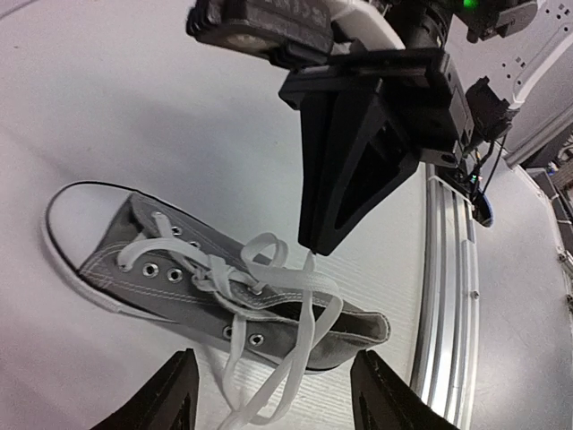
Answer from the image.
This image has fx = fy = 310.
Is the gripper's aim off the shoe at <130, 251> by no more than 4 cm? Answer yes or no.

no

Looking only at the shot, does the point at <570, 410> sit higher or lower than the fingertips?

lower

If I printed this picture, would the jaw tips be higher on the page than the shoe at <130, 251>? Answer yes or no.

no

